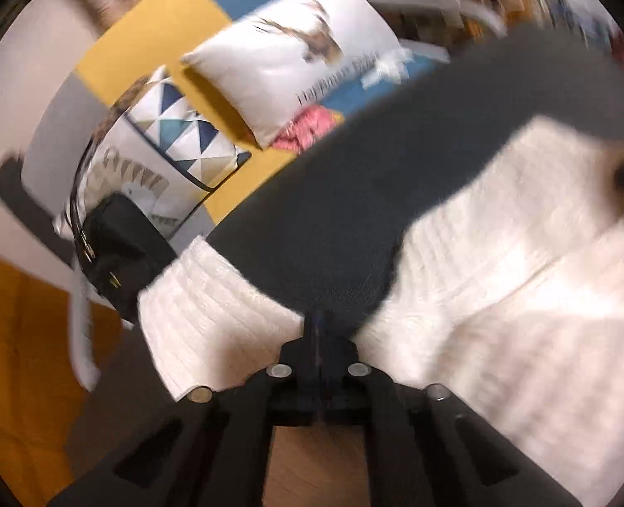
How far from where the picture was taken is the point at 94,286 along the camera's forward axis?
0.49 m

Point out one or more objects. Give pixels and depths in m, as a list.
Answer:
- black bag [119, 243]: 0.417 m

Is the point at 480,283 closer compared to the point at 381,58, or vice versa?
the point at 480,283

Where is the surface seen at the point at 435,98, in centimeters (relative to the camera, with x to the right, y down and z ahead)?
(12.9, -16.3, 21.1)

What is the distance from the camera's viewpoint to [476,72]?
0.21 m

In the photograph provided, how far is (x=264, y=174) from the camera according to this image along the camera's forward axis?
0.53 meters

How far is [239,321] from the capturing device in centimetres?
18.5

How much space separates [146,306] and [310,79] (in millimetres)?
551

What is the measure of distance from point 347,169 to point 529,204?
0.15 metres

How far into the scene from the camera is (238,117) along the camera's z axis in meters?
0.56

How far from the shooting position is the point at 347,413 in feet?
0.23

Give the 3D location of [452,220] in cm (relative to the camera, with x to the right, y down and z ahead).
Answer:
(9.7, -2.3, 15.8)

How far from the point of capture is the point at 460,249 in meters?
0.15

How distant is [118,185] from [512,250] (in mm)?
674

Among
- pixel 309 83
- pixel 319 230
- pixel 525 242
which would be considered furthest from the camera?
pixel 309 83

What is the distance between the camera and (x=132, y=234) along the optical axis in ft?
1.47

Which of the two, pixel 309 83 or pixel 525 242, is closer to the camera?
pixel 525 242

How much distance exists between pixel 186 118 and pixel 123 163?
0.18 meters
